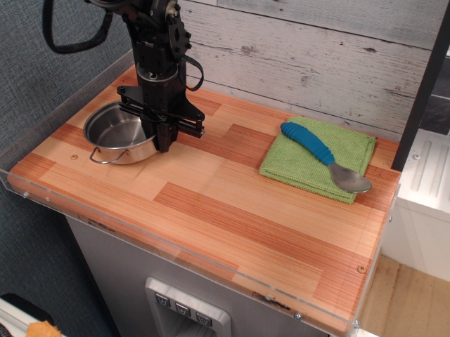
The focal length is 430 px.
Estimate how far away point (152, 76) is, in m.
0.408
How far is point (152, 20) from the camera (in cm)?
33.1
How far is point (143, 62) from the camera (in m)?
0.403
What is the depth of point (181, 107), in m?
0.448
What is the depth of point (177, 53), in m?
0.395
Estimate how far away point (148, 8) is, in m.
0.328
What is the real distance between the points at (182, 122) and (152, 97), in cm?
4.4
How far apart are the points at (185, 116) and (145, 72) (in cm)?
6.1
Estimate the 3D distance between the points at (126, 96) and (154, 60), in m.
0.087
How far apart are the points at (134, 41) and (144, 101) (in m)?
0.068
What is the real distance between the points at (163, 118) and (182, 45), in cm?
9.0
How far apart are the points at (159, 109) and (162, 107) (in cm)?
0.5
